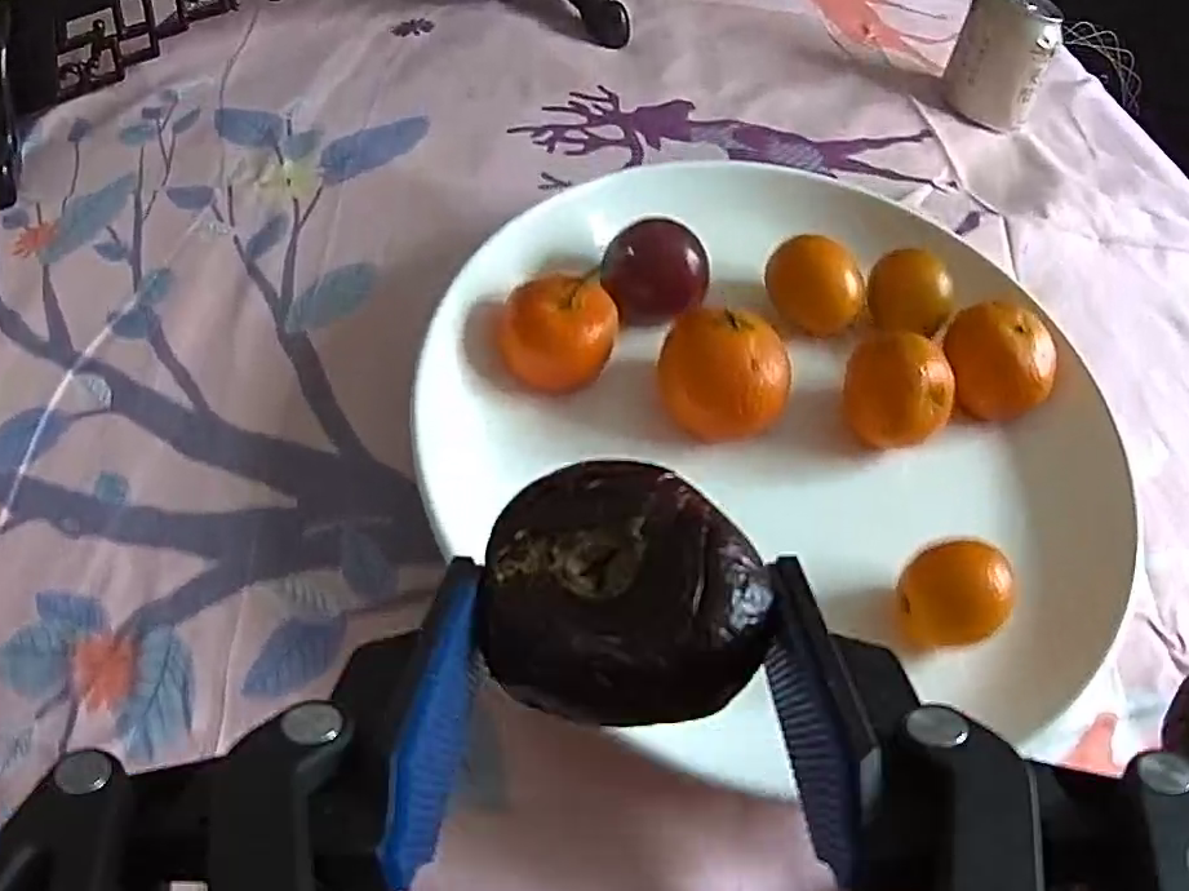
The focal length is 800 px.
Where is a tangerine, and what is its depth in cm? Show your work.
Location: (724, 372)
Opposite edges: (656, 374), (790, 374)
Span in pixels = 790 - 656 = 134 px
Actual span ≈ 4.4 cm
Distance = focal length * actual span / span in pixels = 800 * 4.4 / 134 = 26.3 cm
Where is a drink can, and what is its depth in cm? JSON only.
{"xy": [1011, 34], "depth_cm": 41.6}
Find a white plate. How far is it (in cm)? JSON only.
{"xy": [1041, 482], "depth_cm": 27.0}
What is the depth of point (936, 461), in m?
0.277
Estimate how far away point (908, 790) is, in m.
0.071
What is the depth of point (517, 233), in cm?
28.3
